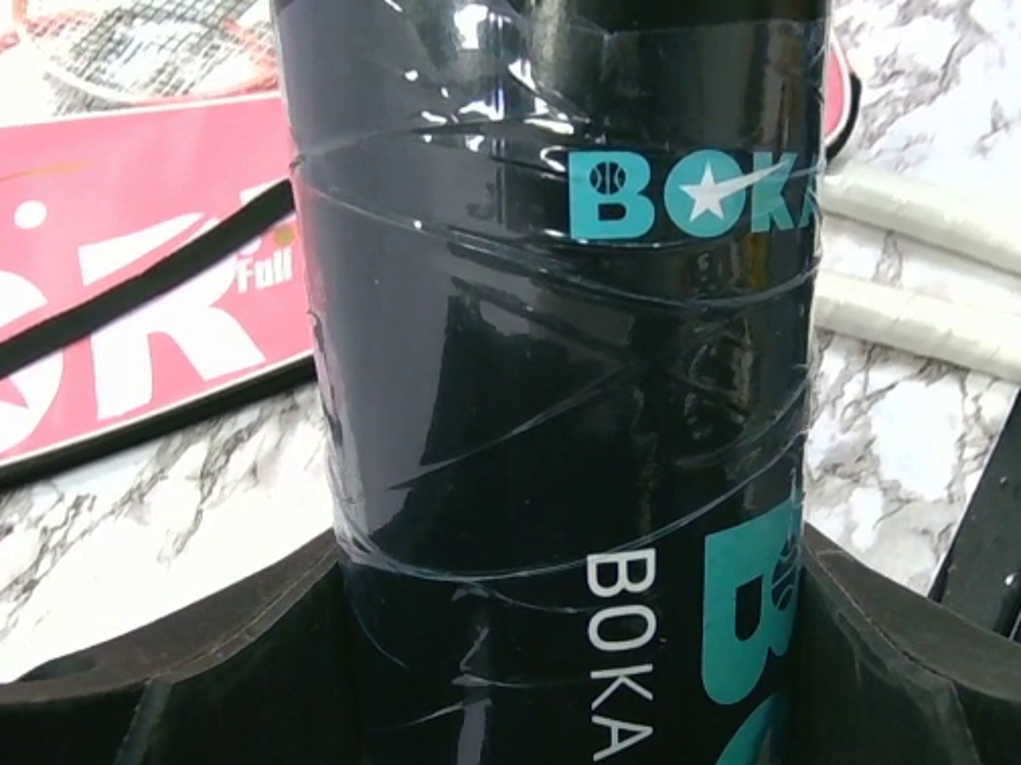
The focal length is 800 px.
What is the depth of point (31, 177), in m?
0.419
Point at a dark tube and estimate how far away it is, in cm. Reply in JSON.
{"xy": [558, 126], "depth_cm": 7.2}
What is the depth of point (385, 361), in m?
0.083
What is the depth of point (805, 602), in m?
0.110
